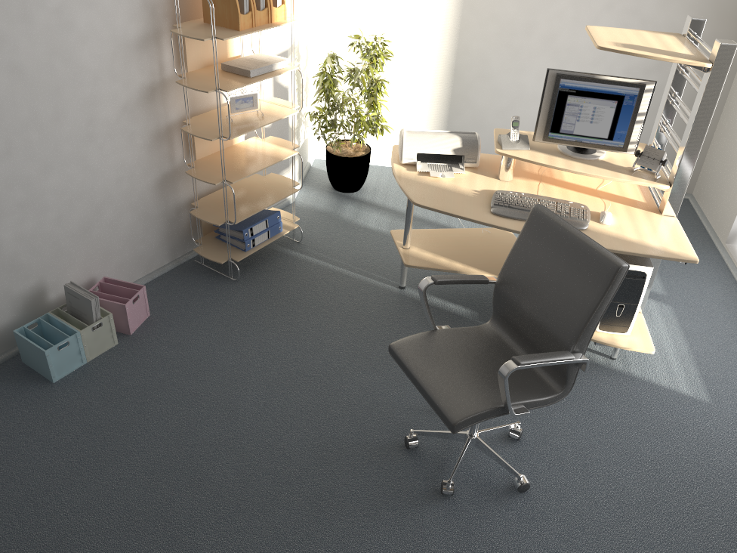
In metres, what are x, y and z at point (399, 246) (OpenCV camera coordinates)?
(0.17, -0.17, 3.81)

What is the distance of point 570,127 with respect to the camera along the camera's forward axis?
341 cm

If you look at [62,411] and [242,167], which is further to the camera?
[242,167]

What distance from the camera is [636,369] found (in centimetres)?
347

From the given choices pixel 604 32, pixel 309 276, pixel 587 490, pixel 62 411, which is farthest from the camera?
pixel 309 276

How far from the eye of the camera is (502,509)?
2.69 meters

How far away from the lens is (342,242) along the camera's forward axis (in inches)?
171

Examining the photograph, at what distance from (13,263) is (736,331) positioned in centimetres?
382

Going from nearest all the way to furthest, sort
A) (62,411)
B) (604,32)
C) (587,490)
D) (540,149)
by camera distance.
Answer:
(587,490), (62,411), (604,32), (540,149)

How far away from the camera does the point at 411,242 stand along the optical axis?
386 cm

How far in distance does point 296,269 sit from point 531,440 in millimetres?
1759

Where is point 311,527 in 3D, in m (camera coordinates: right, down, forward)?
(-0.22, 0.97, 2.57)

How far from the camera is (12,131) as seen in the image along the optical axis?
291 cm

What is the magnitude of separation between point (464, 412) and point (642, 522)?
96 cm

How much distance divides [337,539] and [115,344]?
1.58m

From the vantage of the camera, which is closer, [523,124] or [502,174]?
[502,174]

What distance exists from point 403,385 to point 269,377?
65 centimetres

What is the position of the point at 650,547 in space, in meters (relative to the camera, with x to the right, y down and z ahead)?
(1.09, 1.05, 2.58)

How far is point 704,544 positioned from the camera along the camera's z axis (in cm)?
261

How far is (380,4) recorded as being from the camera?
4.75m

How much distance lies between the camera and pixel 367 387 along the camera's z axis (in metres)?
3.24

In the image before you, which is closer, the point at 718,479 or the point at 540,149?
the point at 718,479

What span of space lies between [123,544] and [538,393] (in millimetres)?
1644
